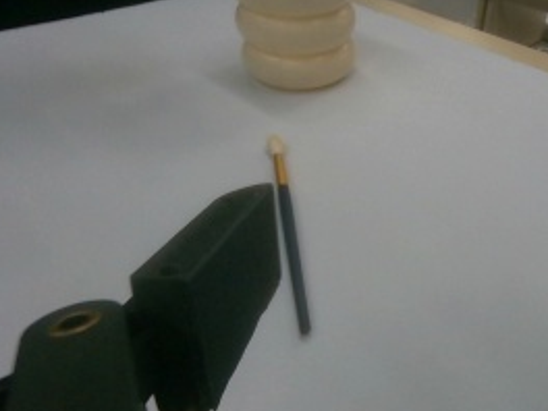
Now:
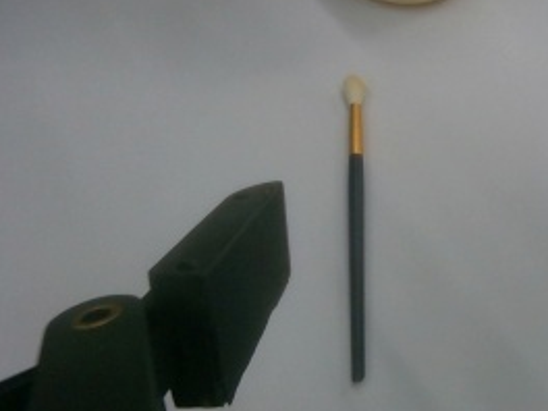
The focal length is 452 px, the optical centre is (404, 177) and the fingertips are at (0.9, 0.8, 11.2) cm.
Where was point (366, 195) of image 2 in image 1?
[296, 215]
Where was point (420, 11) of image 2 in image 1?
[322, 92]
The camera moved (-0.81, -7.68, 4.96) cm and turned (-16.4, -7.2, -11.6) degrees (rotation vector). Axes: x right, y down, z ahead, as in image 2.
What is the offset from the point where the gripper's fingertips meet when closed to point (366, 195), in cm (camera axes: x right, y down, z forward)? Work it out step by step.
Same point in image 1: (296, 215)
Lens distortion: small
With the camera's turn undone = (296, 215) rotated by (16.4, 7.2, 11.6) degrees = (361, 69)
Disparity in y = 69 - 195 = -126 px
Pixels from centre = 69 - 177 = -108 px
Depth = (focal length * move down - pixels from centre * move ahead) / disparity = (452 * (-7.68) - (-108) * 4.96) / (-126) = (-3471.36 - (-535.68)) / (-126) = -2935.68 / (-126) = 23.3 cm
Right of the camera = (x - centre x) * depth / focal length = (366 - 404) * 23.3 / 452 = -2.0 cm
Down from the camera = (y - centre y) * depth / focal length = (195 - 177) * 23.3 / 452 = 0.9 cm
Offset = (right, down, depth) - fingertips = (-2.0, 0.9, 23.3) - (0.9, 0.8, 11.2) = (-2.9, 0.1, 12.1) cm
Would closing now pinch that exact spot? no
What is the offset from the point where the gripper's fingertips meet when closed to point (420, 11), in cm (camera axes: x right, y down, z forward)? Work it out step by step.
Same point in image 1: (322, 92)
Lens distortion: small
With the camera's turn undone = (322, 92) rotated by (16.4, 7.2, 11.6) degrees = (408, -62)
Disparity in y = -62 - 11 = -73 px
Pixels from centre = -62 - 177 = -239 px
Depth = (focal length * move down - pixels from centre * move ahead) / disparity = (452 * (-7.68) - (-239) * 4.96) / (-73) = (-3471.36 - (-1185.44)) / (-73) = -2285.92 / (-73) = 31.3 cm
Right of the camera = (x - centre x) * depth / focal length = (420 - 404) * 31.3 / 452 = 1.1 cm
Down from the camera = (y - centre y) * depth / focal length = (11 - 177) * 31.3 / 452 = -11.5 cm
Offset = (right, down, depth) - fingertips = (1.1, -11.5, 31.3) - (0.9, 0.8, 11.2) = (0.2, -12.3, 20.1) cm
Would closing now pinch that exact spot? no
